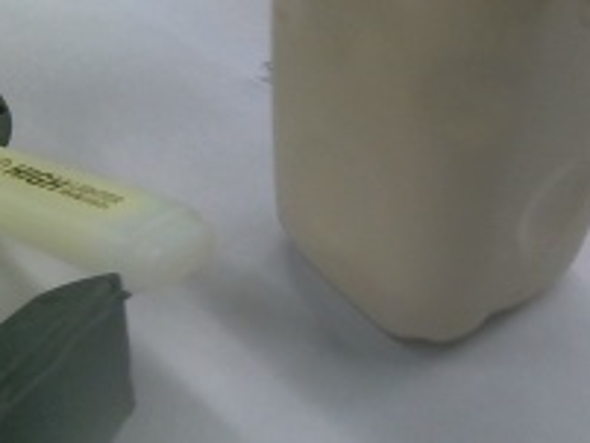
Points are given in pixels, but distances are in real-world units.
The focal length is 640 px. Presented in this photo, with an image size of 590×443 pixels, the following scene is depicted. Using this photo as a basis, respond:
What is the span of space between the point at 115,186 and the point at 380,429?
0.088 meters

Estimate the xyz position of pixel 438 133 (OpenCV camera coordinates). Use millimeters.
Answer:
(30, -18, 132)

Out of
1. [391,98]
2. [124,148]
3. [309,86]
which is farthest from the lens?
[124,148]

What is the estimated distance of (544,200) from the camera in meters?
0.155

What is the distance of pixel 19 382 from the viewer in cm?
6.8

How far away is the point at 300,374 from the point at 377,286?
0.108 feet

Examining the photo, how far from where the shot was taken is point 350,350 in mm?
182

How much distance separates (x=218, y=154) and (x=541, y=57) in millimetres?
160

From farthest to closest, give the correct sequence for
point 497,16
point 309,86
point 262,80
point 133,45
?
point 133,45 → point 262,80 → point 309,86 → point 497,16

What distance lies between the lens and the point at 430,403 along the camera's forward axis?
167 millimetres

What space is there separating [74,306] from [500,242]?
0.107 meters

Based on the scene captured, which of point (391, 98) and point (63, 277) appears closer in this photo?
point (391, 98)

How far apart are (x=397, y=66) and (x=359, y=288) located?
0.223 ft

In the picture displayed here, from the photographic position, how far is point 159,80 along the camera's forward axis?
0.312 meters

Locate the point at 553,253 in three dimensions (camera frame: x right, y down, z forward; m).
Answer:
(0.075, 0.009, 0.177)

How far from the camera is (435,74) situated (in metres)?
0.126

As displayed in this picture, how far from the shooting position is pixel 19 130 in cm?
27.7

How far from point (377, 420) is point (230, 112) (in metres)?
0.167

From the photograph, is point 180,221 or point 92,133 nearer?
point 180,221

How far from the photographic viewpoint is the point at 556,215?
0.163 metres

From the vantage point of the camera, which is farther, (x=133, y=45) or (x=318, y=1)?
(x=133, y=45)

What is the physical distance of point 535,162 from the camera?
143mm

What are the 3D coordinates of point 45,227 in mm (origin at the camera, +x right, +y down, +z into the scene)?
(-52, 1, 140)
